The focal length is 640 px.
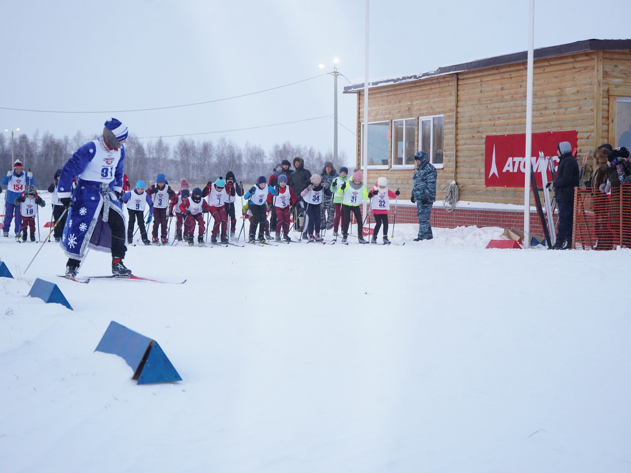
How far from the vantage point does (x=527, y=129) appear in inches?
483

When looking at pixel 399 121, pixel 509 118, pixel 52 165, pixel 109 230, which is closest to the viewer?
pixel 109 230

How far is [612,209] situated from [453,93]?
6.51 metres

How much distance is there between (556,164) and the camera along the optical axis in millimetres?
13675

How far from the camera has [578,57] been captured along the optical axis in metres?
13.1

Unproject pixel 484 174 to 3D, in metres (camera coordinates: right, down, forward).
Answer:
(4.05, -1.48, 15.23)

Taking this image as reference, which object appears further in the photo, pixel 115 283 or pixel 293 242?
pixel 293 242

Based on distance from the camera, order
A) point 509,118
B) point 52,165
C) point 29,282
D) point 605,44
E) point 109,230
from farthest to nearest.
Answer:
point 52,165
point 509,118
point 605,44
point 109,230
point 29,282

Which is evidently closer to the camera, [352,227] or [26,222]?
[26,222]

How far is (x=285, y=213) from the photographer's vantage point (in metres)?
14.1

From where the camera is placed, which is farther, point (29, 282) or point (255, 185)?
point (255, 185)

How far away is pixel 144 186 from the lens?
14.0 metres

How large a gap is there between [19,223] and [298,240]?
625cm

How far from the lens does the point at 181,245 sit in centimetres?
1367

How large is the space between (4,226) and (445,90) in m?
11.0

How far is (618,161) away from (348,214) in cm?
569

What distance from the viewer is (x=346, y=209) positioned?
1411cm

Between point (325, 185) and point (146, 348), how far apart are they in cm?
1181

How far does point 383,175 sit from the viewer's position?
18.2 meters

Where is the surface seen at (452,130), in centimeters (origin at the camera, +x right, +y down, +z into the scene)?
(344, -266, 1603)

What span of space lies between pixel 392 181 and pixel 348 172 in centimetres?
412

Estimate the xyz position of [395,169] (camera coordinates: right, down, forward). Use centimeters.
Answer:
(225, -186, 1779)

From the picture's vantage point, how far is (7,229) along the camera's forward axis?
14332 mm
